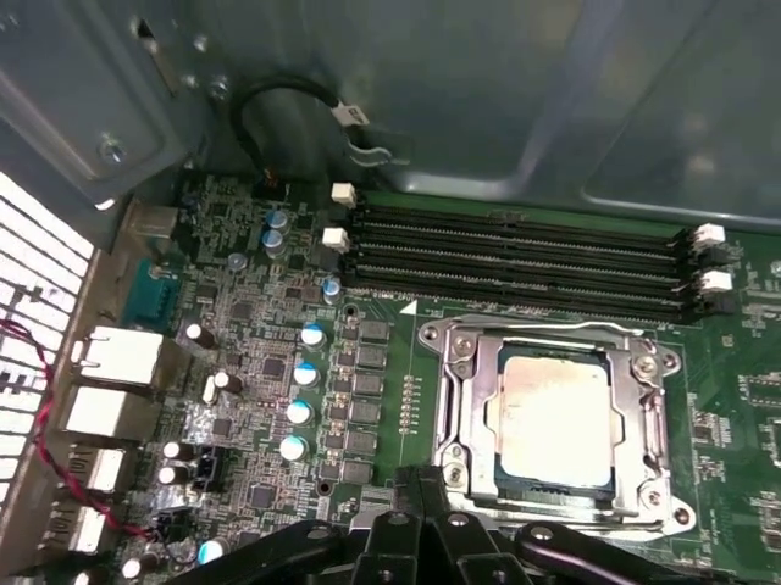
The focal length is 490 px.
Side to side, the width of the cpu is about five centimetres.
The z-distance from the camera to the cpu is eighteen centimetres.
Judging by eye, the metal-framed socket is eighteen centimetres from the camera.
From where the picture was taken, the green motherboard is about nineteen centimetres away.
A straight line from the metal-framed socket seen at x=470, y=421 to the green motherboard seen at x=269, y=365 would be eight centimetres long.
